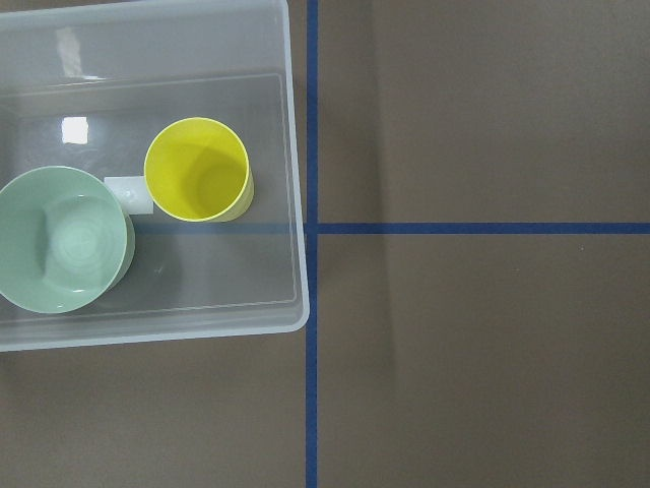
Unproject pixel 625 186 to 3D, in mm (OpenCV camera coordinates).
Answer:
(269, -54, 423)

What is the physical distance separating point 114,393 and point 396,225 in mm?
291

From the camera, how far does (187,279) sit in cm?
42.3

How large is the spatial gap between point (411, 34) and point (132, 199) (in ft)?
0.98

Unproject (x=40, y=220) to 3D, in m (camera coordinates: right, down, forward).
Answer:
(-0.256, -0.024, 0.423)

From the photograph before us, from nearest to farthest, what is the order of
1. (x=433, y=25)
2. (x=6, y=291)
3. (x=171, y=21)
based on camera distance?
(x=171, y=21) → (x=6, y=291) → (x=433, y=25)

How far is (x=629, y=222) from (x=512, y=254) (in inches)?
4.30

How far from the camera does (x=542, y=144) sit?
0.43 meters

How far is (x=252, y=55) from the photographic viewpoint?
0.42 meters

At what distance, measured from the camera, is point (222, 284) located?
42.2cm

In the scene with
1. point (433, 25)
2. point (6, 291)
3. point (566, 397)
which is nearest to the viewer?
point (6, 291)

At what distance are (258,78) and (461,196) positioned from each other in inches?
8.45

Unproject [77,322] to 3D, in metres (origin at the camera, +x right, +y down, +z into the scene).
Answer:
(-0.219, 0.067, 0.418)

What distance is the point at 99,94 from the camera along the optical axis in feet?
1.43

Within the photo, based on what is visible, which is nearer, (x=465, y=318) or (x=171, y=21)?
(x=171, y=21)

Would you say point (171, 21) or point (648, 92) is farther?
point (648, 92)

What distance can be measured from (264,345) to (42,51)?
12.05 inches

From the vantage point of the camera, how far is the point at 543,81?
1.416ft

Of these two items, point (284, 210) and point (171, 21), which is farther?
point (284, 210)

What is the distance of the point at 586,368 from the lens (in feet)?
1.35

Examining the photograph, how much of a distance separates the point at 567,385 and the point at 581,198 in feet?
0.54

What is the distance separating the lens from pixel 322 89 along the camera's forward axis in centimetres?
43.4

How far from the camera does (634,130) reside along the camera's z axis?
42.7 cm
